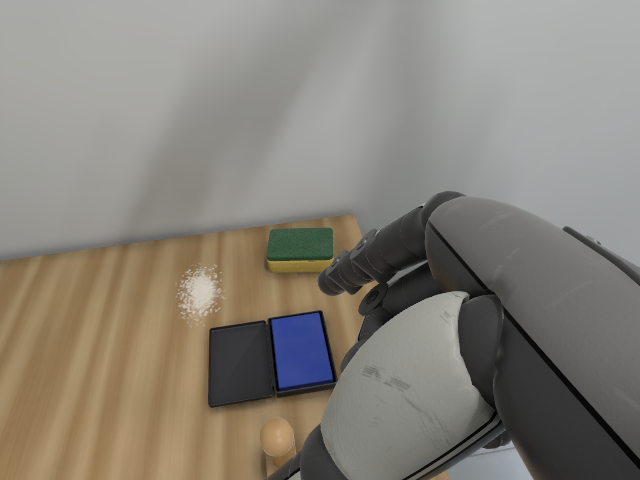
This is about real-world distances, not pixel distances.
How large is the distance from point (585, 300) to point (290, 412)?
49.6cm

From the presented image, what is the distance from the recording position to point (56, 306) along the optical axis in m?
0.653

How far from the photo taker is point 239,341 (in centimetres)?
59.1

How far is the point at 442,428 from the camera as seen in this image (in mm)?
74

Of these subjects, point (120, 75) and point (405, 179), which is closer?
point (120, 75)

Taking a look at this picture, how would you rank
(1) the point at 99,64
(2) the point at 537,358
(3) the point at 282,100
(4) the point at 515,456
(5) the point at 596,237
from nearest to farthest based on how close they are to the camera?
(2) the point at 537,358 < (1) the point at 99,64 < (3) the point at 282,100 < (5) the point at 596,237 < (4) the point at 515,456

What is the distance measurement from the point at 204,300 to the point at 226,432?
0.651 ft

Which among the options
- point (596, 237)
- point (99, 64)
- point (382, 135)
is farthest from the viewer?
point (596, 237)

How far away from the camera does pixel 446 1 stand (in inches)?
23.63

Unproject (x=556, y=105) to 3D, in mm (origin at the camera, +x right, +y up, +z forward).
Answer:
(362, 206, 726)

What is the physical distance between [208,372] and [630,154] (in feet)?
2.535

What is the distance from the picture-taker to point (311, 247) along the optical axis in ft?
2.220

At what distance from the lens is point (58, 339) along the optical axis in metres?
0.610

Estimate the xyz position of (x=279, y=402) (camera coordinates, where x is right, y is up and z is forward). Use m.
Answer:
(-0.045, -0.182, 0.530)

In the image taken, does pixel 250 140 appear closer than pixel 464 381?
No

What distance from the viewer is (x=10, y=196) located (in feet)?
2.217

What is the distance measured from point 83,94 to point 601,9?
0.692m

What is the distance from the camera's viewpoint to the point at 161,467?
1.577 ft

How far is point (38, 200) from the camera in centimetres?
68.7

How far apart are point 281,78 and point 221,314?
323mm

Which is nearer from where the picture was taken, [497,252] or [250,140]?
[497,252]

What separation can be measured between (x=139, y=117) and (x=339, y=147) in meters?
0.282

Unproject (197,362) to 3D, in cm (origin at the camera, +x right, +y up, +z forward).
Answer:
(-14.8, -14.8, 57.5)
